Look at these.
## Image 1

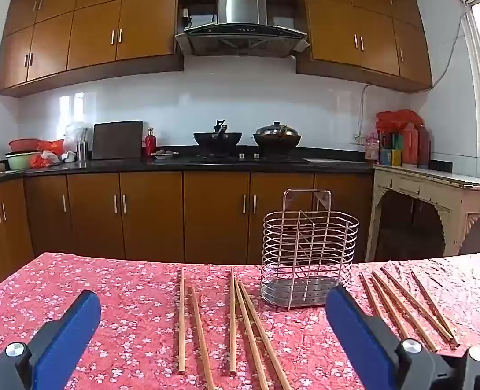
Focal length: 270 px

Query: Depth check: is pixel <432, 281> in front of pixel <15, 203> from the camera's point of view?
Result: Yes
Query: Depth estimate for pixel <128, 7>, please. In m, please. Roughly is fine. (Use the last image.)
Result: 1.5 meters
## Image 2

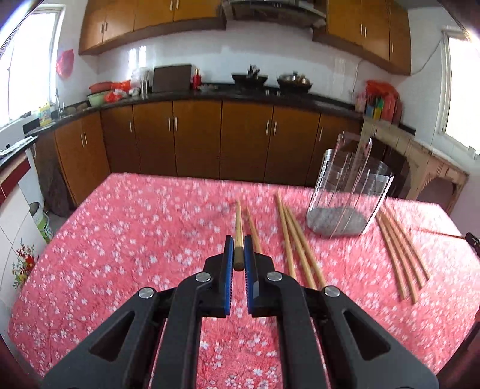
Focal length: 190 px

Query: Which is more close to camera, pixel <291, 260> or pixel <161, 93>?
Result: Pixel <291, 260>
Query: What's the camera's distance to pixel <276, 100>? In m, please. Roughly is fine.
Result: 1.2 meters
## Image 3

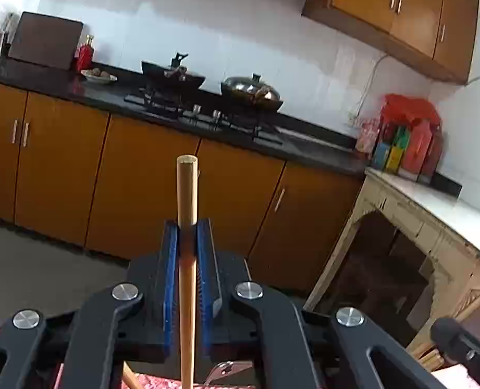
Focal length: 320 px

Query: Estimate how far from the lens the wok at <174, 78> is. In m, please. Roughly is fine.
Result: 1.3 meters
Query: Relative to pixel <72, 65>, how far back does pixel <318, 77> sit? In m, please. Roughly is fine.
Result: 0.3 meters
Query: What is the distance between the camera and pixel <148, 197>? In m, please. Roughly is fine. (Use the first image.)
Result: 1.5 meters
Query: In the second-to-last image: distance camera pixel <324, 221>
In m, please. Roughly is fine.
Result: 0.3 meters
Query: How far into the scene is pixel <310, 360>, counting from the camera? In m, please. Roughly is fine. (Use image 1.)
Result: 0.3 meters
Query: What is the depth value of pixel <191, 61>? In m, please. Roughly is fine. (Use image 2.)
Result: 1.5 meters
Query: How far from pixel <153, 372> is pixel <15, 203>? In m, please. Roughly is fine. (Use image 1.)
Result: 1.8 meters
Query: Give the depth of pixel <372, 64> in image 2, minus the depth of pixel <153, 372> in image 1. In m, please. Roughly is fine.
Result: 1.1 meters
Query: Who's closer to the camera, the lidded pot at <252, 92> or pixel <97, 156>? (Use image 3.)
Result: Pixel <97, 156>
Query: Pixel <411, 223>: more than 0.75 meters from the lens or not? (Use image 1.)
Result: Yes
